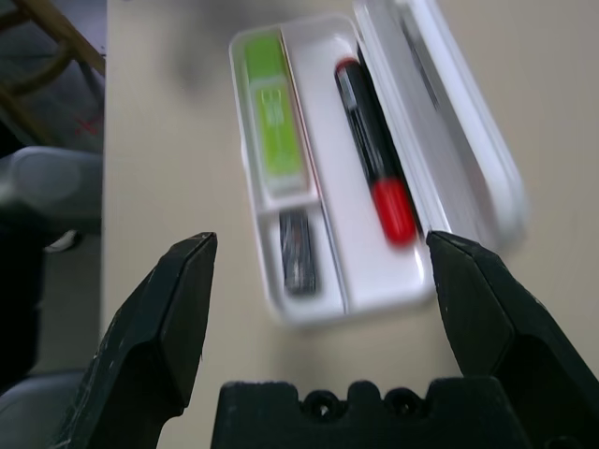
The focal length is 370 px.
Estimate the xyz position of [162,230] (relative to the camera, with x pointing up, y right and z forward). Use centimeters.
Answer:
(-0.4, -7.5, 21.1)

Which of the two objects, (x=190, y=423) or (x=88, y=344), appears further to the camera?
(x=88, y=344)

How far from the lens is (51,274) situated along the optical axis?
103.4 centimetres

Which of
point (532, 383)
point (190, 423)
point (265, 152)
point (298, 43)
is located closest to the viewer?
point (532, 383)

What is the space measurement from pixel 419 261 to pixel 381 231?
0.025 metres

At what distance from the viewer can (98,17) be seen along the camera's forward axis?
144.7cm

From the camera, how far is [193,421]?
171 mm

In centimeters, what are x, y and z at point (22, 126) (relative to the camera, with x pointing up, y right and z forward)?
(29.0, -80.7, 109.3)

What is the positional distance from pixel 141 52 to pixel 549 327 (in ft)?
0.965

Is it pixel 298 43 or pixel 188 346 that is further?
pixel 298 43

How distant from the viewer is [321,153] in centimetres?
22.0

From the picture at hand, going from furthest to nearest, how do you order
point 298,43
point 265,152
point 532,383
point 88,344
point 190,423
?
point 88,344 > point 298,43 > point 265,152 > point 190,423 > point 532,383

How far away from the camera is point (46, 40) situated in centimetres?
144.8

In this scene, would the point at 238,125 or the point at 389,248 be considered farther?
the point at 238,125

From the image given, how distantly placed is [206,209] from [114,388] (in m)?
0.155

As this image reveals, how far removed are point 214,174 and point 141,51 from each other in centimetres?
12.5

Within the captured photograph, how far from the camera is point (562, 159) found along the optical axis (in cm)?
20.9

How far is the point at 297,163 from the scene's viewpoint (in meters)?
0.211

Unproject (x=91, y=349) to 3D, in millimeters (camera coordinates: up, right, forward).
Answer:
(-324, -519, 941)

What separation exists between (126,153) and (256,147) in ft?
0.276

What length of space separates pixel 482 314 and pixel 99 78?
1531 millimetres

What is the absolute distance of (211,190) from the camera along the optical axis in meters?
0.220

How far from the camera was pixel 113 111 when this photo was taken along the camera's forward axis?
249 millimetres
